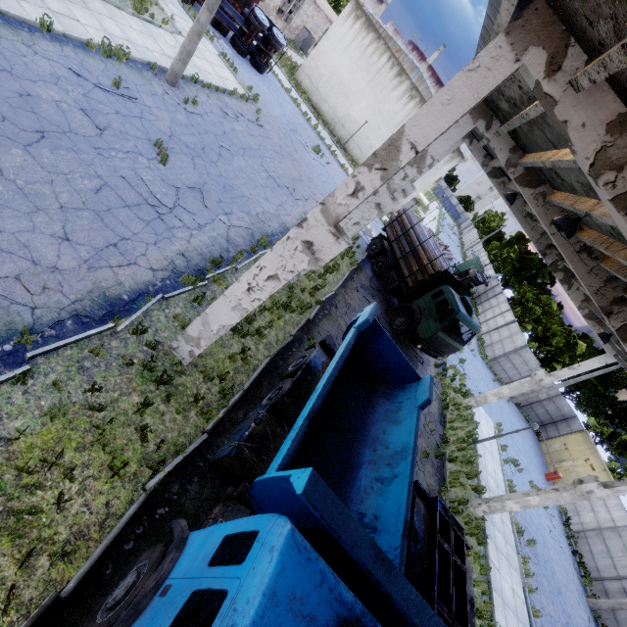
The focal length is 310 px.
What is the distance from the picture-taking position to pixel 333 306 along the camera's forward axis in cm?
1388

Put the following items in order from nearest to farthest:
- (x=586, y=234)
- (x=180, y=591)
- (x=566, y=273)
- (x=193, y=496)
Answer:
(x=180, y=591), (x=193, y=496), (x=586, y=234), (x=566, y=273)

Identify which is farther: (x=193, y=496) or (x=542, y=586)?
(x=542, y=586)

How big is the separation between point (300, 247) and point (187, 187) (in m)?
7.62

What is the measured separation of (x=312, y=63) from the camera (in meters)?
29.4

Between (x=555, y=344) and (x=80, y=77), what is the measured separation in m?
36.7

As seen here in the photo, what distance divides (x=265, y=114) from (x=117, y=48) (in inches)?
406

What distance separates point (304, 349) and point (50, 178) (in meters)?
8.04

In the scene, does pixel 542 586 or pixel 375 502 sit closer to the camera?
pixel 375 502

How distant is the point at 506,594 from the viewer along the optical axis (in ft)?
40.7

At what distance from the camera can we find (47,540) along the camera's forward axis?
4.43 metres

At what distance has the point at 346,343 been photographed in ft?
23.6

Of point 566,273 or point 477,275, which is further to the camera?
point 477,275

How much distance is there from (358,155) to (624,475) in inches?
1655

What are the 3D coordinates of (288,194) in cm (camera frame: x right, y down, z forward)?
(-130, -622, 1638)

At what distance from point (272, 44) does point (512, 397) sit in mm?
35684

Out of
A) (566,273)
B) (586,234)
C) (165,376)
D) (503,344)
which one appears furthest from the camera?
(503,344)

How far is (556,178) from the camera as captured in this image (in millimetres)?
7551

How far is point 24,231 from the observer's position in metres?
6.24

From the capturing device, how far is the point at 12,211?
20.5 ft

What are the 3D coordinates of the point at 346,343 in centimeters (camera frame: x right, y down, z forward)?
(75, 68, 718)

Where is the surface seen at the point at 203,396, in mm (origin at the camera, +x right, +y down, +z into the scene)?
(-2401, 1803, 6828)

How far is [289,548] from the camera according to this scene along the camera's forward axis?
9.75 feet
